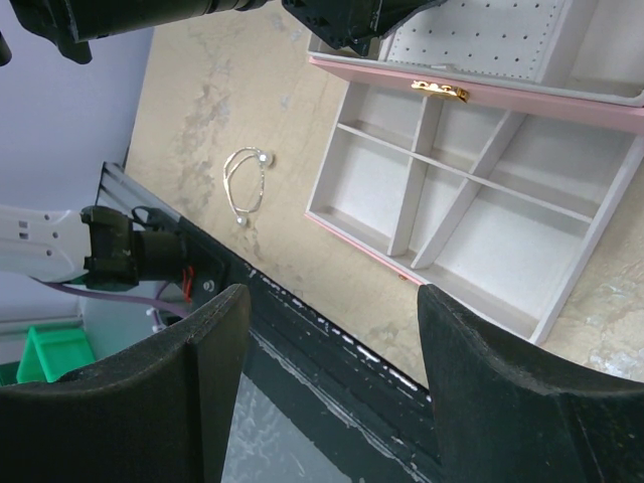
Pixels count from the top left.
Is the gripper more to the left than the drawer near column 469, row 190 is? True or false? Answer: True
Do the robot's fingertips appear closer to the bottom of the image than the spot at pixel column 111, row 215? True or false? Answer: True
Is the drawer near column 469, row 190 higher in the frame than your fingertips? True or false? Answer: True
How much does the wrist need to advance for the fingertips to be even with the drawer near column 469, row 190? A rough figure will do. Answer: 14 centimetres
